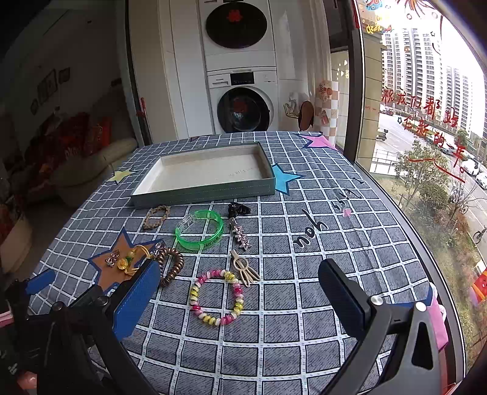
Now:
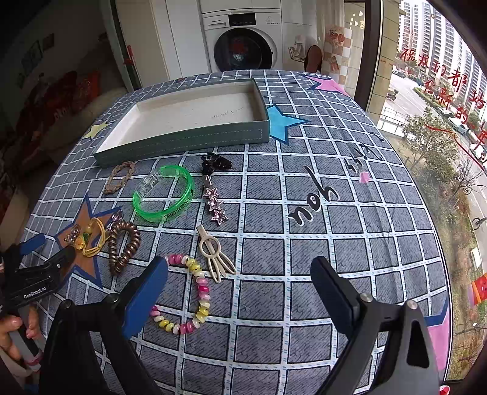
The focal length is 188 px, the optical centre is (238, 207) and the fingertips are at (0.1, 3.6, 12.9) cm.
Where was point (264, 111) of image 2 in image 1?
[270, 170]
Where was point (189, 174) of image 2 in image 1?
[220, 217]
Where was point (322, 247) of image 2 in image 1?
[318, 260]
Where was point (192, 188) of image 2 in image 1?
[223, 227]
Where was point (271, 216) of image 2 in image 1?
[281, 243]
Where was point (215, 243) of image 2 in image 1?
[244, 261]
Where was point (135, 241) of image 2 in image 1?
[179, 263]
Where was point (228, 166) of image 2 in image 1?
[247, 211]
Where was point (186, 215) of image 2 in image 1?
[219, 245]
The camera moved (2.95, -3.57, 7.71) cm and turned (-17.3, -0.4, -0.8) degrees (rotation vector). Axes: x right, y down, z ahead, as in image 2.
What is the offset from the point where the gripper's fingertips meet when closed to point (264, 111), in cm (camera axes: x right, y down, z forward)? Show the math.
Same point in image 1: (270, 170)
Lens distortion: too large to triangulate
Estimated depth ≈ 24.7 cm
Right of the camera ≈ 3.8 cm
Down from the camera ≈ -14.1 cm
Offset = (right, down, depth) - fingertips = (3.8, -14.1, 24.7) - (0.1, 3.6, 12.9) = (3.7, -17.7, 11.8) cm
Between the fingers? no
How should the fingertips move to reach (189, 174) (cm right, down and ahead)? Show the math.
Same point in image 1: (220, 217)
Lens distortion: small
Corrected for the turn = (220, 217) rotated by (17.3, 0.4, 0.8) degrees = (221, 159)
Parallax in x = 221 - 189 = 32 px
Pixels from centre = 221 - 238 = -17 px
Depth = (focal length * move right - pixels from centre * move ahead) / parallax = (188 * 2.95 - (-17) * 7.71) / 32 = (554.6 - (-131.07)) / 32 = 685.67 / 32 = 21.4 cm
Right of the camera ≈ -5.8 cm
Down from the camera ≈ -3.9 cm
Offset = (right, down, depth) - fingertips = (-5.8, -3.9, 21.4) - (0.1, 3.6, 12.9) = (-5.9, -7.5, 8.5) cm
Between the fingers? no
